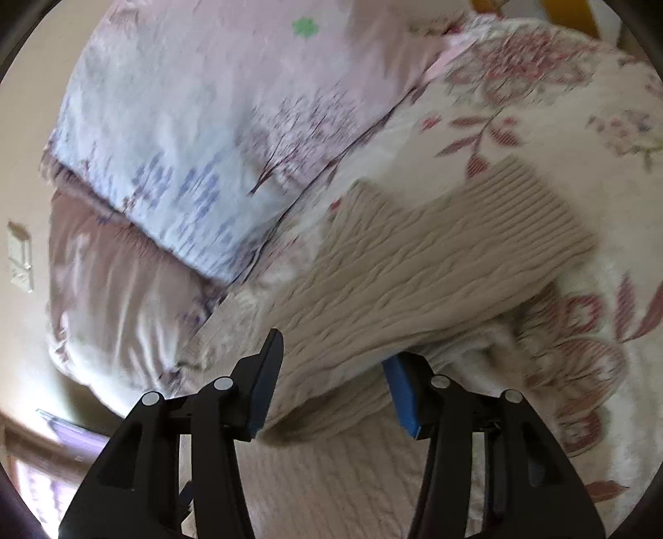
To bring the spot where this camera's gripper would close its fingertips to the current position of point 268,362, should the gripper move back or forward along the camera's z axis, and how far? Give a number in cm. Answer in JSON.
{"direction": "back", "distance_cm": 3.6}

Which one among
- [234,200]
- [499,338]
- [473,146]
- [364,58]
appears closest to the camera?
[499,338]

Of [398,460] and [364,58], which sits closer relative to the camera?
[398,460]

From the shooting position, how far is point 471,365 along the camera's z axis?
9.7 centimetres

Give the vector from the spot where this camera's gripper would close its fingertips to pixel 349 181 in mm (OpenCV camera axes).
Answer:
(17, -120, 104)

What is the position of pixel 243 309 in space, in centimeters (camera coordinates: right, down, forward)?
(-9.8, 4.4, 27.3)

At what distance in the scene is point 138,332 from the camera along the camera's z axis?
29.3cm

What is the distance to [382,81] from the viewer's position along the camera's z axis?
0.193 m

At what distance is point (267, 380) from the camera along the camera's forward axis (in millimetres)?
88

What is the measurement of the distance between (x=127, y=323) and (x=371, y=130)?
41.4cm

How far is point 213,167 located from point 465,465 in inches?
10.72

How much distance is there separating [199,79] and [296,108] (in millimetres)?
98

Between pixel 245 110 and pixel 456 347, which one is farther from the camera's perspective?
pixel 245 110

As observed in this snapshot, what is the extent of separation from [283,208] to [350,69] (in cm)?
16.8

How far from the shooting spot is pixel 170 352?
313 millimetres

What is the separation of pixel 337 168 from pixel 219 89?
149 millimetres

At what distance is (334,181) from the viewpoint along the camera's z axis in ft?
0.830

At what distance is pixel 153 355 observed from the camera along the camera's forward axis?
0.310 meters

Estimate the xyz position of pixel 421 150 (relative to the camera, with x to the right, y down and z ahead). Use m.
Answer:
(0.074, -0.098, 0.185)

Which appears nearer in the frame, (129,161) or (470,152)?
(470,152)

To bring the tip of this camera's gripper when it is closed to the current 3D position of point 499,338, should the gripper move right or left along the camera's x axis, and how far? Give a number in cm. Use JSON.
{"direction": "right", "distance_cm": 7.5}

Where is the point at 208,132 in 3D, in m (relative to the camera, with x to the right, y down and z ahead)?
(-0.113, -0.127, 0.192)

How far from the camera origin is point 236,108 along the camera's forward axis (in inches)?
7.23

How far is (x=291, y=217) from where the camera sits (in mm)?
289

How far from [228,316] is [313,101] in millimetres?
255

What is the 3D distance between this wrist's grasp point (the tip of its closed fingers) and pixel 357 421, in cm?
5.4

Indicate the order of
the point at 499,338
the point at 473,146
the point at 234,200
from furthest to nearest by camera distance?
the point at 234,200 → the point at 473,146 → the point at 499,338
